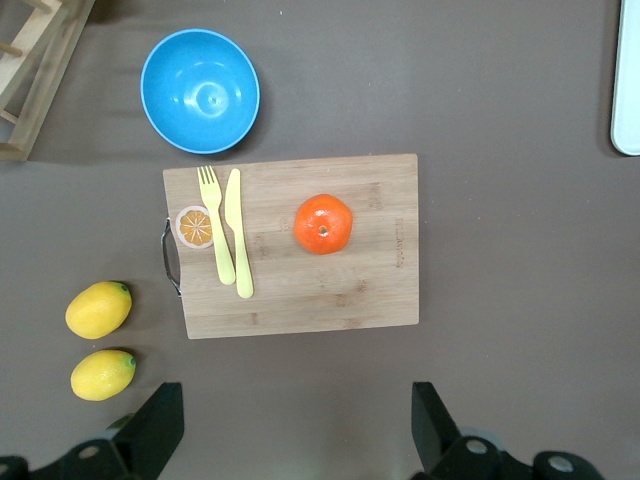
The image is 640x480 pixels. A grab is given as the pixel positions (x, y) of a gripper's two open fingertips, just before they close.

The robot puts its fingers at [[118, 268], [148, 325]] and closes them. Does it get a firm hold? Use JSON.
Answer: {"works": false, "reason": "slips"}

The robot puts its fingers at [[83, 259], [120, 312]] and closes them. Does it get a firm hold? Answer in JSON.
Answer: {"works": false, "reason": "finger_hits_object"}

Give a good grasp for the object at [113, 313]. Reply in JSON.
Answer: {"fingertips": [[82, 283], [124, 331]]}

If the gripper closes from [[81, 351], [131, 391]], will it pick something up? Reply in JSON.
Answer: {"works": true}

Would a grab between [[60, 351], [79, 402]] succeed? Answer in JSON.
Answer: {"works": false, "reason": "misses"}

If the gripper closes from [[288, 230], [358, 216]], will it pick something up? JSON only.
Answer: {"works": true}

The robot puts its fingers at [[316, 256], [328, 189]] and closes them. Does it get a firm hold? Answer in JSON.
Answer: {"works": true}

